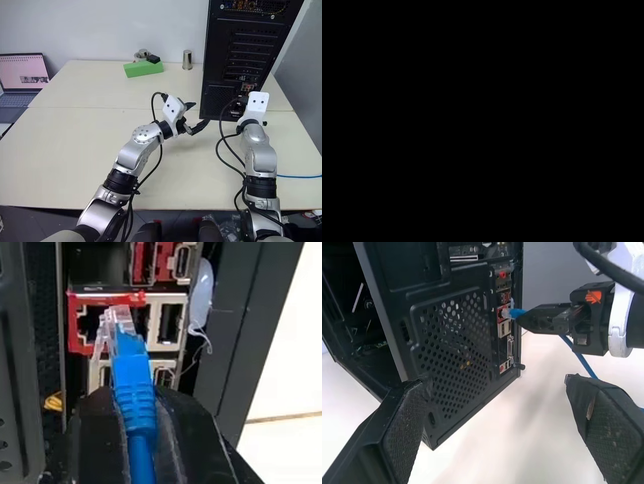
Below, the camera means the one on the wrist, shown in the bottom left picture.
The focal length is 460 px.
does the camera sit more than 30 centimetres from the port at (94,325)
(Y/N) N
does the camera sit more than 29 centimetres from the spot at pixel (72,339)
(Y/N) N
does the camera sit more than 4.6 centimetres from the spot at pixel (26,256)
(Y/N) Y
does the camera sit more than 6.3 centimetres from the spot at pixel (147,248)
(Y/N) Y
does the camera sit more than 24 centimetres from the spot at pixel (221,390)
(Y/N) N
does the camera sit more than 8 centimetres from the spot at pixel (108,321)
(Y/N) Y
